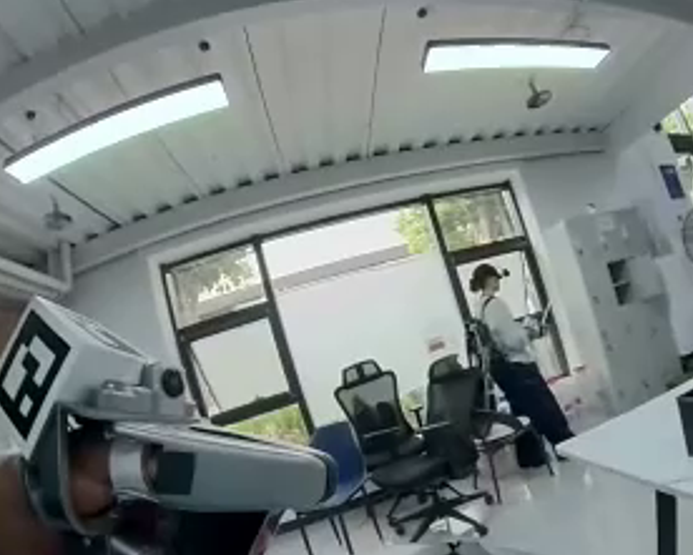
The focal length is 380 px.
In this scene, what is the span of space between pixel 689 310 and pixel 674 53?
93.94 inches

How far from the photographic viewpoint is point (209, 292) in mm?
3698

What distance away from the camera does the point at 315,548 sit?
2.229 m

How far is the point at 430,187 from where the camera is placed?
3.688 metres

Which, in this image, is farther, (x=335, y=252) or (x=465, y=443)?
(x=335, y=252)

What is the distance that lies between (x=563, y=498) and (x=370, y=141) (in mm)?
3089

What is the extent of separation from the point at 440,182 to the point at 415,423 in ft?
7.409

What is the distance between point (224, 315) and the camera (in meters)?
3.626

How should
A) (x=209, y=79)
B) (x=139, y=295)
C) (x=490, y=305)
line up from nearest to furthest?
(x=209, y=79)
(x=490, y=305)
(x=139, y=295)

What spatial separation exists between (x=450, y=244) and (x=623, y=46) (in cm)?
231.6

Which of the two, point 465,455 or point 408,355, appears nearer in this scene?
point 465,455

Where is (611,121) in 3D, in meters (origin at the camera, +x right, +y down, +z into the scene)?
(2.706, -1.848, 3.430)

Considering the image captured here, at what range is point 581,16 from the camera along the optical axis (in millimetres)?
2024

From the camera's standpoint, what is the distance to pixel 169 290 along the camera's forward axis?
12.103 feet

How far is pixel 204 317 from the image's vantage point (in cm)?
364.5

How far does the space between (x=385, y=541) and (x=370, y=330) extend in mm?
1893

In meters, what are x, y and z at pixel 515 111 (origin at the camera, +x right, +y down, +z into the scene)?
(1.421, -1.552, 3.147)

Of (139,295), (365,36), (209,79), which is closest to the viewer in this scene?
(209,79)

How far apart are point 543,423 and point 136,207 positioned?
12.037ft

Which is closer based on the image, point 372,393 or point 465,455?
point 465,455

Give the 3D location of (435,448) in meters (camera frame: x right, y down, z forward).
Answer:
(0.478, 0.969, 1.971)

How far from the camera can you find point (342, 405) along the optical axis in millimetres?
2945

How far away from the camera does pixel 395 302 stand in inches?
140.97
